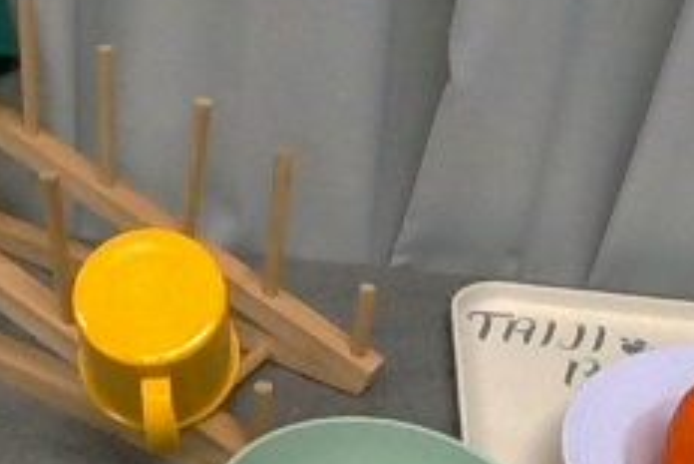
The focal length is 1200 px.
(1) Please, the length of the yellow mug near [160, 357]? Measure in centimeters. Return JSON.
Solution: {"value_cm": 9.4}
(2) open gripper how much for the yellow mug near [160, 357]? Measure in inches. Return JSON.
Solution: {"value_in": 2.6}
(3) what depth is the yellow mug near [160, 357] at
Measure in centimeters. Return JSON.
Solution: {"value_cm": 50.6}
